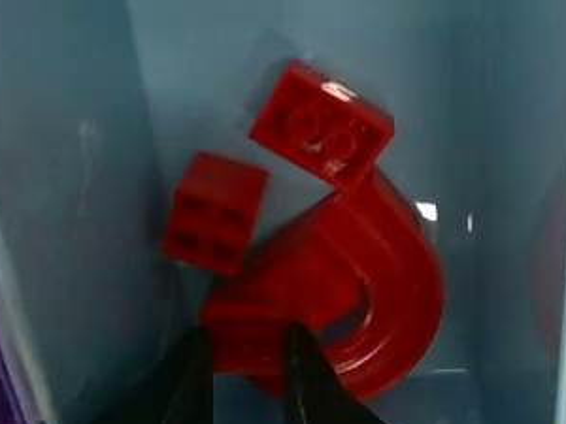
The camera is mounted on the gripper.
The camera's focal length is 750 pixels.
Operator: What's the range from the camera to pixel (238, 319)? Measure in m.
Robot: 0.149m
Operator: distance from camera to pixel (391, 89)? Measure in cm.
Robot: 15.1cm
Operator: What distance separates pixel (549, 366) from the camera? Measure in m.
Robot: 0.109m
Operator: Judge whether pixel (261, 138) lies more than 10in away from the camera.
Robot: no
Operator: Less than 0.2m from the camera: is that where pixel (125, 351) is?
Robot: yes
